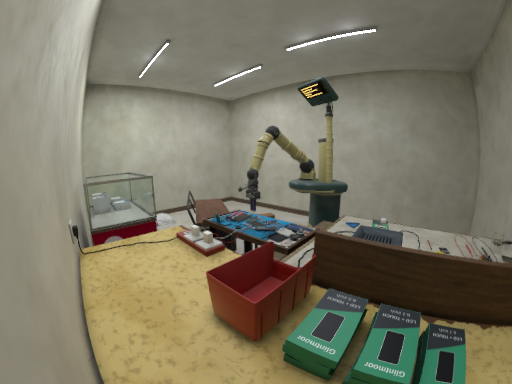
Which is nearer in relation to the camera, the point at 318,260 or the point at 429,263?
the point at 429,263

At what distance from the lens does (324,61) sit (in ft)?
7.905

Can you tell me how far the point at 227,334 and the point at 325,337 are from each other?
0.693 ft

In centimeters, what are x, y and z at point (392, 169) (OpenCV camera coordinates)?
(209.2, -34.5, 254.2)

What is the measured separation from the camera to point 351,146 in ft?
9.683

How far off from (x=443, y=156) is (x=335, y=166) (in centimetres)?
185.3

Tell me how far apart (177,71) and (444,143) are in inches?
168.92

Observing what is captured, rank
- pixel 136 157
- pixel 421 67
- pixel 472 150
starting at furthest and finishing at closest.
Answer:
pixel 136 157 > pixel 421 67 > pixel 472 150

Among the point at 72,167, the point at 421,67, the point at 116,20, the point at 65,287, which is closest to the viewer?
the point at 65,287

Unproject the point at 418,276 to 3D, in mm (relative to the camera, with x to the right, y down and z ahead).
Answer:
(394, 205, 338)

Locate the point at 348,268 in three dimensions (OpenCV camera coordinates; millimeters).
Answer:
(250, 206, 470)

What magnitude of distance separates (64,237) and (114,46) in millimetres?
2488

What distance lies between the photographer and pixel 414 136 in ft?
7.270

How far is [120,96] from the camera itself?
2.764m

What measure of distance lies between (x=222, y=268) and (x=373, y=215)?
10.252ft

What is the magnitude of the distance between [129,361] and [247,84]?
4.169m

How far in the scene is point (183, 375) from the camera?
0.768 feet

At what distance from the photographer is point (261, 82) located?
3474mm

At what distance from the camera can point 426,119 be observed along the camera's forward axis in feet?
6.654

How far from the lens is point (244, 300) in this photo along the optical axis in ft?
1.061

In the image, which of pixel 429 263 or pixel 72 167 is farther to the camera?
pixel 72 167

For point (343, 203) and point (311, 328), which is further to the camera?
point (343, 203)

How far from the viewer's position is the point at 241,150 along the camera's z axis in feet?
15.304
